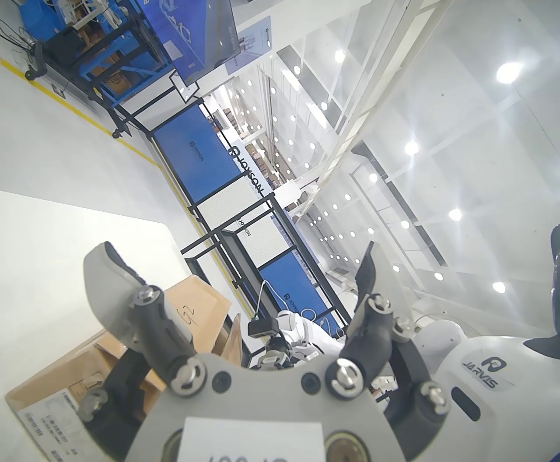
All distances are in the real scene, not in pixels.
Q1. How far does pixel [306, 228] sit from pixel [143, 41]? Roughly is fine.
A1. Best guess: 5.1 m.

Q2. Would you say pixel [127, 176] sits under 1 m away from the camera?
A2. no

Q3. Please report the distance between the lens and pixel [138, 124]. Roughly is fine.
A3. Estimated at 3.2 m.

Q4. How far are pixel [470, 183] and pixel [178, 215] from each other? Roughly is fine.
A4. Straight line: 5.0 m.

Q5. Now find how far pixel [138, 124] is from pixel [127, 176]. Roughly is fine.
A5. Somewhere around 1.5 m.

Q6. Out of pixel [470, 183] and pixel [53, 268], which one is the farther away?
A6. Pixel [470, 183], it's more distant.

